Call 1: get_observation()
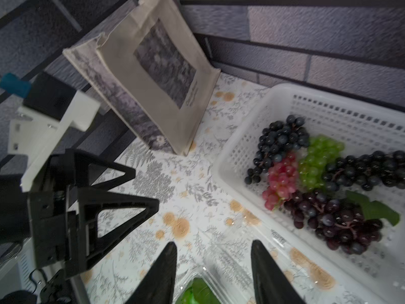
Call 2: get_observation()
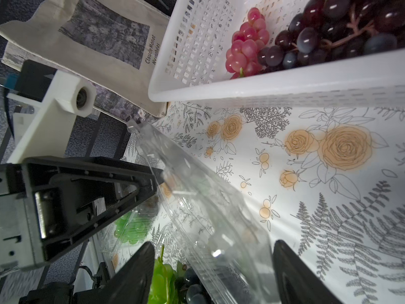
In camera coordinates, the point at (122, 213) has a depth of 13.6 cm.
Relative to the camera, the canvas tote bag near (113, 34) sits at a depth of 45.3 cm.
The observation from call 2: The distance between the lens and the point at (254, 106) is 22.8 cm.
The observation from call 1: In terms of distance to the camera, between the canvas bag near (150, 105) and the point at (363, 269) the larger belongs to the canvas bag near (150, 105).
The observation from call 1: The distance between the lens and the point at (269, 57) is 48.2 cm.
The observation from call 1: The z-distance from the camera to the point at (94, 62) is 36.7 cm.
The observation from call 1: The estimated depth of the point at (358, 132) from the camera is 32.4 cm.
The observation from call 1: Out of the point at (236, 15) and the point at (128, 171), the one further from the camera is the point at (236, 15).
